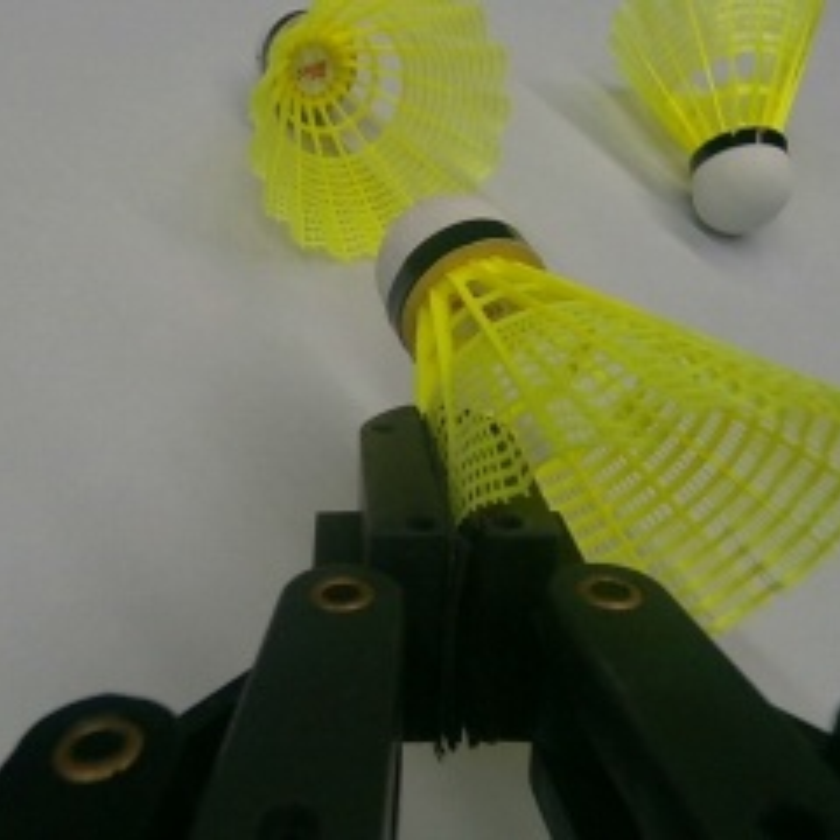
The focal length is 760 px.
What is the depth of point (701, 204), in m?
0.22
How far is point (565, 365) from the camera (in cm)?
9.9
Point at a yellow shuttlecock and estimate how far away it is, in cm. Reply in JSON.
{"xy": [393, 106], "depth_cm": 20.3}
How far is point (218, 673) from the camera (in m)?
0.13
